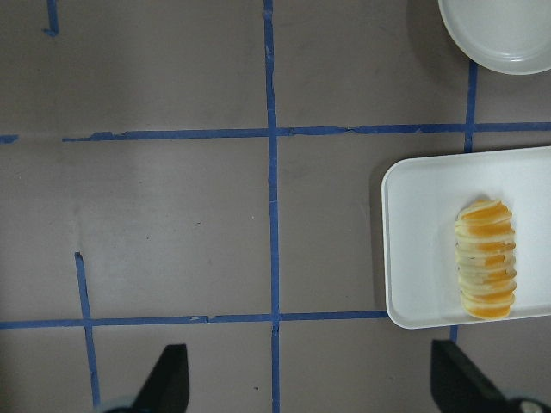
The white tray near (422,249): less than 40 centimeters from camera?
no

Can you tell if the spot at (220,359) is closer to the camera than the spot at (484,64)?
no

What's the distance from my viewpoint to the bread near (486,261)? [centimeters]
The depth is 47.0 centimeters.

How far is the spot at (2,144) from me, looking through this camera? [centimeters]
Roughly 47.3 centimeters.

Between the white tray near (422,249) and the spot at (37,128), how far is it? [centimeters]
That's roughly 49.1 centimeters.

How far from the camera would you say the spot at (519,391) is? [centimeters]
I'd estimate 55.2 centimeters.

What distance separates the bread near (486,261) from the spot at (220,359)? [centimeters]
I get 35.7 centimeters.

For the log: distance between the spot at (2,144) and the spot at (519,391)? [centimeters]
I get 74.6 centimeters.

